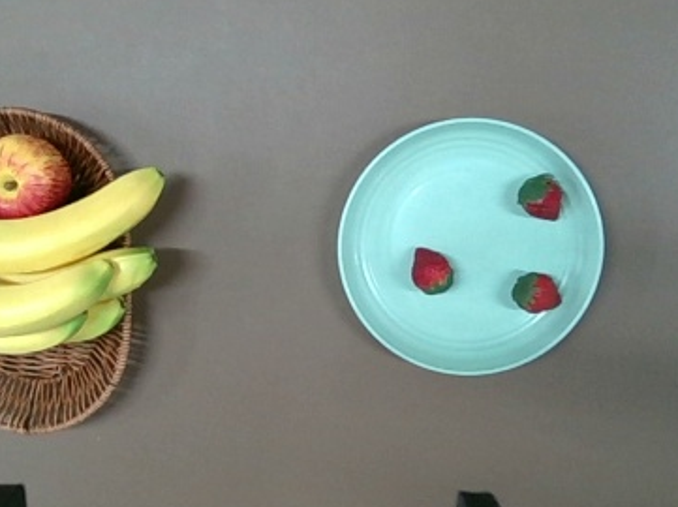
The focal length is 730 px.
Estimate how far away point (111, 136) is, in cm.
61.8
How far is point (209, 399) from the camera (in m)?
0.639
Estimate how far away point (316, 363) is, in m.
0.617
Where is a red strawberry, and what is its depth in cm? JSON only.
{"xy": [429, 269], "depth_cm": 56.1}
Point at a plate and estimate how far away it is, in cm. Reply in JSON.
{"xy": [438, 192], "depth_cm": 57.4}
